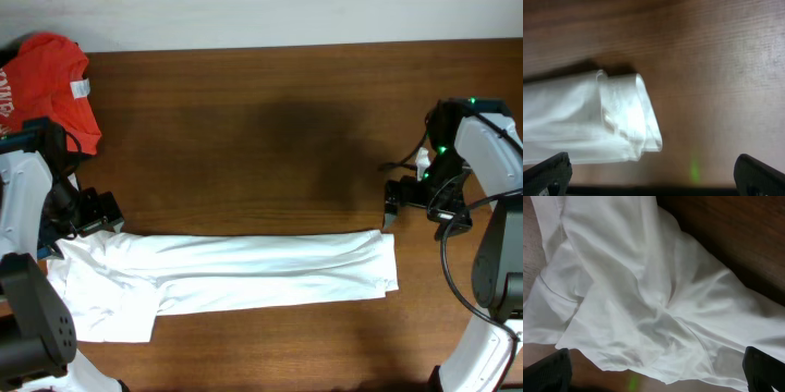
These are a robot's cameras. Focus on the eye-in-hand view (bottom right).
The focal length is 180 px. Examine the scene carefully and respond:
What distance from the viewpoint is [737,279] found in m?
0.148

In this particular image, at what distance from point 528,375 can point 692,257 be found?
4.73 inches

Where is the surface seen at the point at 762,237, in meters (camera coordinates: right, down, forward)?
(0.089, -0.046, 0.141)

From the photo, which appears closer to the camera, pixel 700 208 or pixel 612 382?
pixel 700 208

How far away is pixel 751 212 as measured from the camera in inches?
5.18

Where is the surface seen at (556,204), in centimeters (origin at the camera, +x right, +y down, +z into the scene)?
(-7.5, -6.9, 13.7)

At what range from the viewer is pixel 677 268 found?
14.2 cm

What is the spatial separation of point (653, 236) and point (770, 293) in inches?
5.02

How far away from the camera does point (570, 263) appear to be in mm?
159

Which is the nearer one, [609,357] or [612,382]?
[609,357]

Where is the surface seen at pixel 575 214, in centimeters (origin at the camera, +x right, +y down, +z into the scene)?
(-5.8, -5.8, 13.0)

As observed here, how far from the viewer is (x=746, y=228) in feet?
0.453

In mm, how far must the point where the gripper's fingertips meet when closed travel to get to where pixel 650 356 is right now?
109

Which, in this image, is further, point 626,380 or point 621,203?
point 626,380

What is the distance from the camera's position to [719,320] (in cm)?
16.3

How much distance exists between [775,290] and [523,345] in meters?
0.315

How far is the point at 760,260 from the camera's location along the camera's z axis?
151 mm

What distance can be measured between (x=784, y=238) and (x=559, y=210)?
18.0 cm

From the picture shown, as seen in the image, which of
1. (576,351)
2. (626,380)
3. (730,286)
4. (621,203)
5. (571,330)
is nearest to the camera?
(621,203)

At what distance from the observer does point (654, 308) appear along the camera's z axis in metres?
0.164

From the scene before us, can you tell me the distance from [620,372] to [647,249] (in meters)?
0.203

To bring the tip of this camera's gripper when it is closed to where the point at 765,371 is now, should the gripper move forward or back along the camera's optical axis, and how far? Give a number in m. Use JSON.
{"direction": "back", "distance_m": 0.020}

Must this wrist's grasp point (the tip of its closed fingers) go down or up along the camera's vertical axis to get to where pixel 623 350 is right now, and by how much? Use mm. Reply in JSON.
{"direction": "down", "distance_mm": 31}

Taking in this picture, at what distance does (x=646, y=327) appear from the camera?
172 mm

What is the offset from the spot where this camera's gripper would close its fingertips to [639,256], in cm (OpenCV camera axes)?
(-1.4, -6.4, 4.5)

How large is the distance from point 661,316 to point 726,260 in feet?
0.255

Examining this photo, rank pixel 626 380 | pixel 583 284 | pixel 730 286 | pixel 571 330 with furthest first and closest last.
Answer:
pixel 626 380 > pixel 571 330 > pixel 583 284 > pixel 730 286
